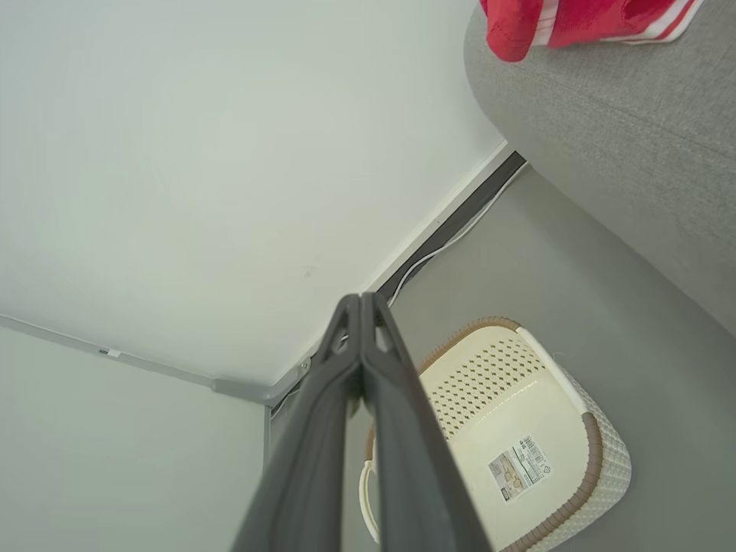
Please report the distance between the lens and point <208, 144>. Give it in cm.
Approx. 56.1 centimeters.
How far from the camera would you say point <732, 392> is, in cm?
Approx. 34.2 centimeters.
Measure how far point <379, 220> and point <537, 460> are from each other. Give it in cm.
Approx. 43.7 centimeters.
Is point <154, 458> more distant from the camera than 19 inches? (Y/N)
Y.
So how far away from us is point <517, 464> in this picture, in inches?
Approx. 18.5 inches.
